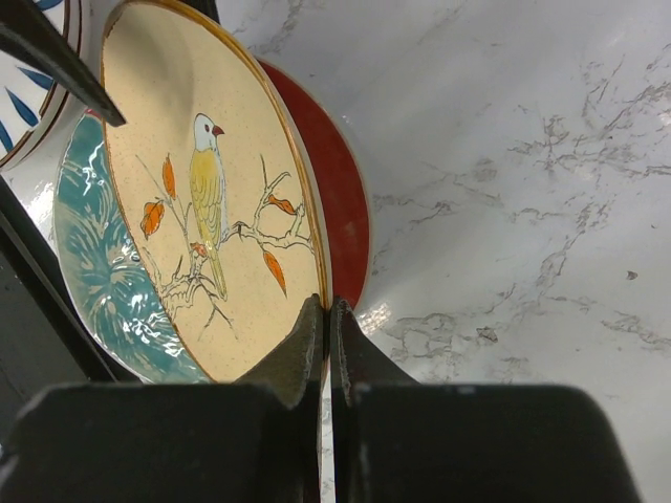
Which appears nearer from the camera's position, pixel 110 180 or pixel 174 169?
pixel 174 169

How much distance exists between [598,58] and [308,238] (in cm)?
18.9

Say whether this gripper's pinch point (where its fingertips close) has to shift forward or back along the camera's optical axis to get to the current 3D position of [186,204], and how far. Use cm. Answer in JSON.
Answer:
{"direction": "forward", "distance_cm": 5.8}

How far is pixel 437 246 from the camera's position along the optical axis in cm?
24.3

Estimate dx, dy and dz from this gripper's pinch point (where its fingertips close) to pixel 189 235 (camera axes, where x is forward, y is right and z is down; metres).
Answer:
(0.065, -0.073, -0.030)

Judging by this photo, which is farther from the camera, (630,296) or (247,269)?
(630,296)

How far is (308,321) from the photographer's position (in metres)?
0.119

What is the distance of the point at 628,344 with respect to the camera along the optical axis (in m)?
0.225

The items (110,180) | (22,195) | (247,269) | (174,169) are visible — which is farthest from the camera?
(22,195)

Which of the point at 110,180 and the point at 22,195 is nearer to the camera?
the point at 110,180

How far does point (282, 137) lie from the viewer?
14.0cm

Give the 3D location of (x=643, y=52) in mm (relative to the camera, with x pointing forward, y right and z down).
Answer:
(207, 158, -102)

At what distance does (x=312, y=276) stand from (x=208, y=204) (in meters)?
0.077

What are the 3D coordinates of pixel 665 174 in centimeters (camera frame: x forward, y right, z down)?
(21.1, 17.3, -4.1)

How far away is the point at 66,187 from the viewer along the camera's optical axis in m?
0.269

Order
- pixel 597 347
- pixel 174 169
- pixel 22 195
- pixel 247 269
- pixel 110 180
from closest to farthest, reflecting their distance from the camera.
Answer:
pixel 247 269, pixel 174 169, pixel 597 347, pixel 110 180, pixel 22 195

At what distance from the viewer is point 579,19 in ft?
0.693

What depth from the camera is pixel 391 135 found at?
0.241 m

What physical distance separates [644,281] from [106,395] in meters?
0.264

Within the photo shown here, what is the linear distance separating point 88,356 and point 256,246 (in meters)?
0.233

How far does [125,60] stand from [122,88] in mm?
16

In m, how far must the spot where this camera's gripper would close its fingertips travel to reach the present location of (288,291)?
0.021

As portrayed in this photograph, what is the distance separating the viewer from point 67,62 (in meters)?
0.143

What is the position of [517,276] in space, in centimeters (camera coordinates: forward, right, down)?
(23.5, 10.6, 1.4)

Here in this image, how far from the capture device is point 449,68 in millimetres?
229

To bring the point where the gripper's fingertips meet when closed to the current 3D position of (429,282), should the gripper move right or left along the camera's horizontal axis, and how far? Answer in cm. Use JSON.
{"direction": "right", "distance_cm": 6.0}

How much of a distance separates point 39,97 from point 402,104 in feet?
0.717
